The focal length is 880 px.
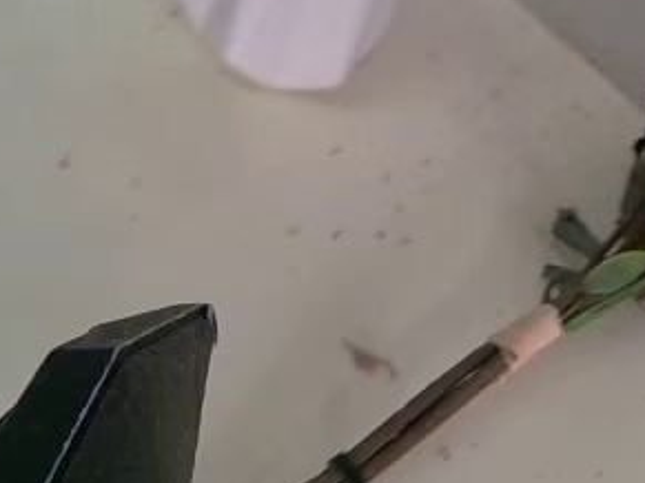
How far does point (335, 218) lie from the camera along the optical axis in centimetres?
30.0

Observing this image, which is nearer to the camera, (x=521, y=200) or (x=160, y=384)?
(x=160, y=384)

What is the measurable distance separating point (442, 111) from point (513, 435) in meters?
0.131

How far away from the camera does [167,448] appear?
0.292 ft

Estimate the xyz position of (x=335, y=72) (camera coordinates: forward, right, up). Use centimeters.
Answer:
(30.8, 0.5, 5.9)

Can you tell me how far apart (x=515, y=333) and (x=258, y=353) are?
79mm

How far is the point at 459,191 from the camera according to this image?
0.326 m

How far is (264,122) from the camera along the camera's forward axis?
31.0 centimetres

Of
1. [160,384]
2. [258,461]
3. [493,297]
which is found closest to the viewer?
[160,384]

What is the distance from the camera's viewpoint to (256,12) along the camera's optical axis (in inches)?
11.42

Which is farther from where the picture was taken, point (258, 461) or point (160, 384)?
point (258, 461)

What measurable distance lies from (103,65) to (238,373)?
11.5 cm

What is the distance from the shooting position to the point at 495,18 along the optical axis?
384 millimetres

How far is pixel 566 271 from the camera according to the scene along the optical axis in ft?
1.048

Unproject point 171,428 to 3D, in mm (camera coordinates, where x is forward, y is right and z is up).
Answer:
(91, -15, -19)

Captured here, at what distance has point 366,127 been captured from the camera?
32.5 cm

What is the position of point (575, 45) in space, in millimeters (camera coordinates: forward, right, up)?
(397, 117, 91)

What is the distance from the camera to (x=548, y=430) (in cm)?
28.6

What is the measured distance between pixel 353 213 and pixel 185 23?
9.2cm

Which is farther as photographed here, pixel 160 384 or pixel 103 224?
pixel 103 224

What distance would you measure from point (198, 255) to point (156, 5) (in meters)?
0.101

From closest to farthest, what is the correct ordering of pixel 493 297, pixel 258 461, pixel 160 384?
pixel 160 384 → pixel 258 461 → pixel 493 297

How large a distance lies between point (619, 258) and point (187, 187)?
0.457 feet
